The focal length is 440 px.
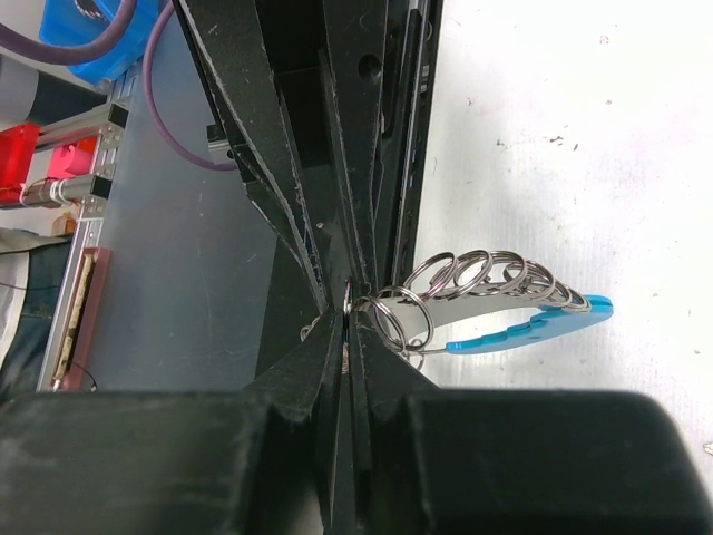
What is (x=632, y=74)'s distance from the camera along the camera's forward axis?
31.4 centimetres

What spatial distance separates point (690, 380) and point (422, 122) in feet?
0.93

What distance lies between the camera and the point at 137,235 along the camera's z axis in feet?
2.00

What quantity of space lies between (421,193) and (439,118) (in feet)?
0.23

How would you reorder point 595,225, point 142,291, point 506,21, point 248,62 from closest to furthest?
point 248,62
point 595,225
point 506,21
point 142,291

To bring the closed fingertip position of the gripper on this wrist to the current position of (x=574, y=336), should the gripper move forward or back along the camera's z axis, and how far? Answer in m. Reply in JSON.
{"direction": "forward", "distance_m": 0.148}

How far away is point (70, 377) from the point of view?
57.6 centimetres

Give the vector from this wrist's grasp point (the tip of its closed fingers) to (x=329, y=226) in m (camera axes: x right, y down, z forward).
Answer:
(-0.006, -0.032, 0.001)

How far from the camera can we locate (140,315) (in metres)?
0.56

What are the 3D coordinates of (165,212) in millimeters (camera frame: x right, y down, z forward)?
(-253, -72, 585)

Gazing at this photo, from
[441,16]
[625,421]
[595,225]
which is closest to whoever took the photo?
[625,421]

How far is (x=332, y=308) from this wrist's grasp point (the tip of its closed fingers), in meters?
0.007

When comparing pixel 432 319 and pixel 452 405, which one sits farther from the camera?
pixel 432 319

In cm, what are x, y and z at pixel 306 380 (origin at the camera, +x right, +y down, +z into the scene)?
(-0.9, 2.2, 8.5)

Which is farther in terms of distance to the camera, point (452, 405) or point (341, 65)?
point (341, 65)

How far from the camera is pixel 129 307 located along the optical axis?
0.58 m

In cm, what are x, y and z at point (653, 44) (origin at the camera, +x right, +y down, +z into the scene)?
(21.5, -15.9, 31.1)

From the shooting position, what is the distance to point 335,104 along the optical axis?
5.48 inches

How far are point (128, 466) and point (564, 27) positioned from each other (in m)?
0.42

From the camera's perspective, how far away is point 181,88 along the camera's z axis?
2.069 feet

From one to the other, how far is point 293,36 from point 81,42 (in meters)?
0.79

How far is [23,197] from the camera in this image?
0.79 meters

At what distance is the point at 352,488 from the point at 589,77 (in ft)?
1.23

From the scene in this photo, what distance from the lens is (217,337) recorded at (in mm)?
480

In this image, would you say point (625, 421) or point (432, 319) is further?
point (432, 319)

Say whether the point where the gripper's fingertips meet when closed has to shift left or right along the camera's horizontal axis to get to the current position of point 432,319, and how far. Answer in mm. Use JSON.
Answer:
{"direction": "right", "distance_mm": 30}

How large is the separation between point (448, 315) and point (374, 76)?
0.275ft
